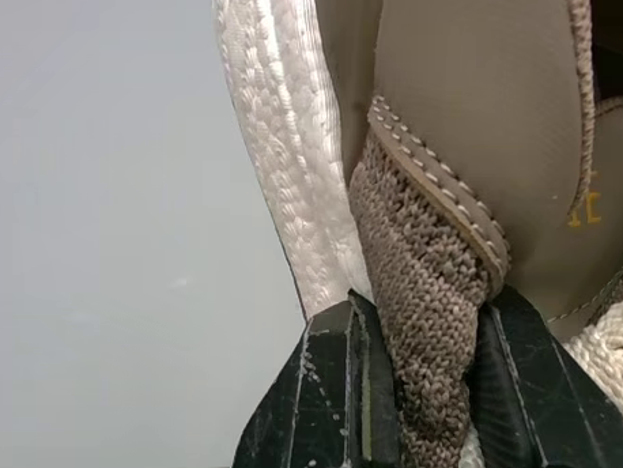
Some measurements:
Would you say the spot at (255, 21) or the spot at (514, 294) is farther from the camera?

the spot at (255, 21)

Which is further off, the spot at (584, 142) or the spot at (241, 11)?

the spot at (241, 11)

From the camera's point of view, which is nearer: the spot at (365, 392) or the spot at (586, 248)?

the spot at (365, 392)

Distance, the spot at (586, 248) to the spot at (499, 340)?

3.8 cm

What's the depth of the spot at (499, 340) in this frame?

6.6 cm

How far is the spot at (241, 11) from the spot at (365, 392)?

8.4 cm

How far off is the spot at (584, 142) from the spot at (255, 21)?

7.3 cm

